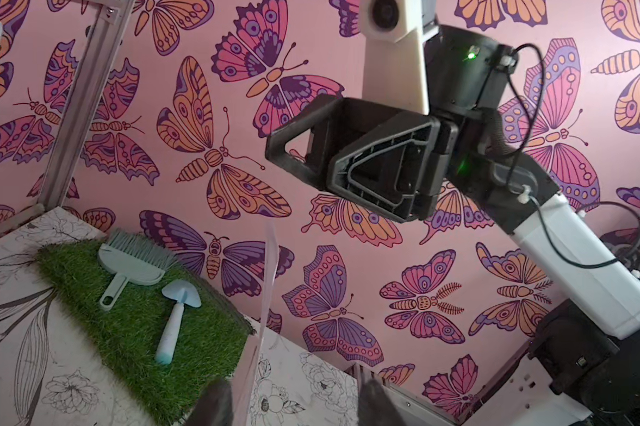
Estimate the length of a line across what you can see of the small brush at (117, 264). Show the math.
Physical size ~ 9.9 cm
Endpoints: (99, 249), (142, 285)
Apparent size = sqrt((142 - 99)**2 + (285 - 249)**2) = 56 px
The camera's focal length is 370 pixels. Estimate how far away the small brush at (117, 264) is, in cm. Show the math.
Depth = focal length * physical size / apparent size = 370 * 9.9 / 56 = 65.4 cm
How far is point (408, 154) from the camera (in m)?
0.233
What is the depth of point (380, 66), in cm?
25.7
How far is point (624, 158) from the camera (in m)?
0.642
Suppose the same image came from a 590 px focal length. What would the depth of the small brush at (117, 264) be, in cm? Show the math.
Depth = focal length * physical size / apparent size = 590 * 9.9 / 56 = 104.3 cm
